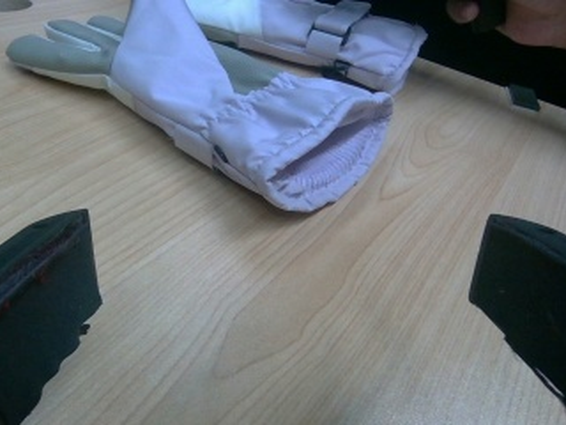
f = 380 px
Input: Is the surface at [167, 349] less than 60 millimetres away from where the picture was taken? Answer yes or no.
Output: no
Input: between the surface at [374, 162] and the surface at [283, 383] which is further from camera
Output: surface at [374, 162]
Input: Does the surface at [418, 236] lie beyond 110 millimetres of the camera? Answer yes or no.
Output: yes
